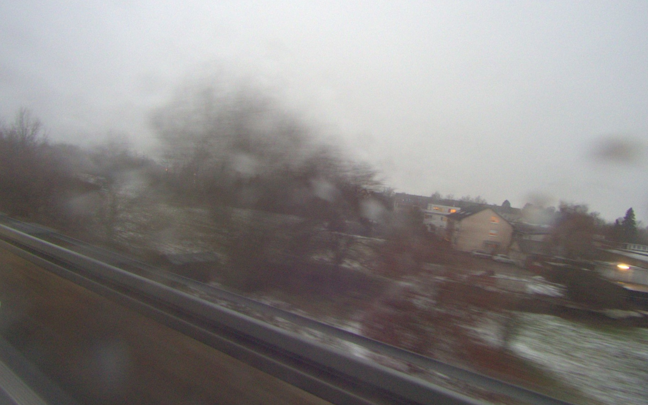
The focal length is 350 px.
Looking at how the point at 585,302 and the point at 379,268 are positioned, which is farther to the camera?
the point at 585,302

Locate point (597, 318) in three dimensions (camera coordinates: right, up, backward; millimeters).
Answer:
(29343, -11920, -36851)

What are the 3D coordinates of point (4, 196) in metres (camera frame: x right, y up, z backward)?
(-17.56, 0.28, -19.77)

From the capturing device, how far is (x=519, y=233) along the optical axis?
24.1 metres

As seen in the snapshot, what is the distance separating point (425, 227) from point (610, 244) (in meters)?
39.2

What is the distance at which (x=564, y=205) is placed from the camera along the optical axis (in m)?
77.0

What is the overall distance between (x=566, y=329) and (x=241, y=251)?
34625 millimetres

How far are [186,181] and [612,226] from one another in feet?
149

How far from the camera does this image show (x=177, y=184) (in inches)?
403

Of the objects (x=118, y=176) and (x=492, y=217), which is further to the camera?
(x=492, y=217)

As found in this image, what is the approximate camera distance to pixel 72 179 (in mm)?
19611

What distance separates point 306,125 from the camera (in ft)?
31.7

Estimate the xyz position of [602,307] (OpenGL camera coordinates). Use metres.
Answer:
(29.71, -10.77, -36.68)

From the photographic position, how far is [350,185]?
11832mm

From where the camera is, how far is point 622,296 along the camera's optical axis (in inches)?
1500

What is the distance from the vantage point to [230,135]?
1015cm

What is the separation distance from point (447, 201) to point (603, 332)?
3266 centimetres

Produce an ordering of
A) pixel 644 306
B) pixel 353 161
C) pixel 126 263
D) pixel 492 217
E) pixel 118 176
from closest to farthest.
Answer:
pixel 353 161 → pixel 126 263 → pixel 118 176 → pixel 644 306 → pixel 492 217

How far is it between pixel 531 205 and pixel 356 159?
732 inches

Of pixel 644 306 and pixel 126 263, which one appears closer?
pixel 126 263

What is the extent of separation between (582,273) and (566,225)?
5.67 meters

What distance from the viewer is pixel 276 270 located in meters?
10.4

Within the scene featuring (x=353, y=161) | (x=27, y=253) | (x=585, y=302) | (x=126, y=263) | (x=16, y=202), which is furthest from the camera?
(x=585, y=302)
